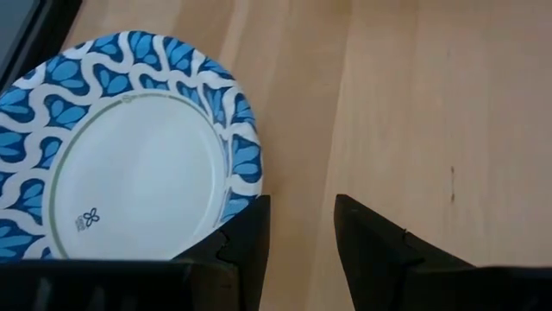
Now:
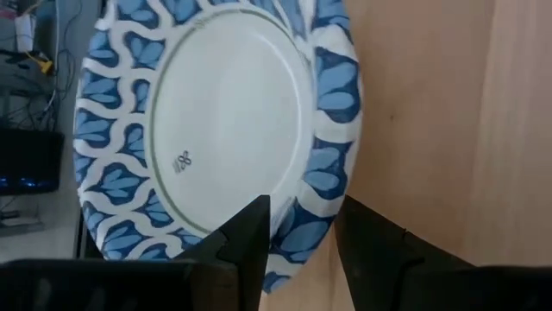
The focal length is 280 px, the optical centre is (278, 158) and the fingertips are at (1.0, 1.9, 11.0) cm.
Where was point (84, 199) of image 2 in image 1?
out of view
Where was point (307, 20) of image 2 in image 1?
[229, 117]
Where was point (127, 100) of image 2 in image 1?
[32, 155]
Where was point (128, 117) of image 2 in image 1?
[28, 172]
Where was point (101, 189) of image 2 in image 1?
out of view
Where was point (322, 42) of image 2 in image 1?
[238, 131]
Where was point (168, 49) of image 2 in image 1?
[90, 114]
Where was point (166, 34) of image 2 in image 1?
[92, 102]
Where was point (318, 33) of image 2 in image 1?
[236, 125]
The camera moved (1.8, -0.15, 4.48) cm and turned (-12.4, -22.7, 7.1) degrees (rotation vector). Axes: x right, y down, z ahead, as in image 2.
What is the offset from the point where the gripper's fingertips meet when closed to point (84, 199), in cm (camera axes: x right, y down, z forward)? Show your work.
Match in image 1: out of view, so can't triangulate
Estimated depth ≈ 16.9 cm
Right of the camera = (x - centre x) * depth / focal length = (84 - 278) * 16.9 / 280 = -11.7 cm
Down from the camera = (y - centre y) * depth / focal length = (199 - 158) * 16.9 / 280 = 2.5 cm
From the fingertips = (right, down, depth) - fingertips = (-11.7, 2.5, 16.9) - (1.0, 1.9, 11.0) = (-12.7, 0.6, 5.9) cm
Would closing now pinch that exact spot? no
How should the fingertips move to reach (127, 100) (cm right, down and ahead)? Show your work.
Match in image 1: (32, 155)
Lens distortion: small
With the camera's turn undone = (32, 155) rotated by (12.4, 22.7, -7.1) degrees = (180, 119)
Parallax in x = 180 - 127 = 53 px
Pixels from centre = 180 - 278 = -98 px
Depth = (focal length * move right - pixels from centre * move ahead) / parallax = (280 * 1.8 - (-98) * 4.48) / 53 = (504 - (-439.04)) / 53 = 943.04 / 53 = 17.8 cm
Right of the camera = (x - centre x) * depth / focal length = (127 - 278) * 17.8 / 280 = -9.6 cm
Down from the camera = (y - centre y) * depth / focal length = (100 - 158) * 17.8 / 280 = -3.7 cm
From the fingertips = (right, down, depth) - fingertips = (-9.6, -3.7, 17.8) - (1.0, 1.9, 11.0) = (-10.6, -5.6, 6.8) cm
Would closing now pinch that exact spot? no
